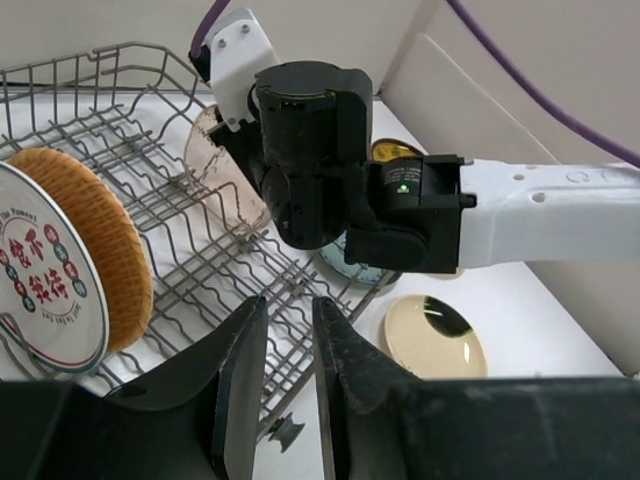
[request] How much more must the gripper move forward for its fingers to be level with the whitish plate seen at <24, 256>?
[reply] 138 millimeters
[request] left or right for the whitish plate seen at <24, 256>
[reply] left
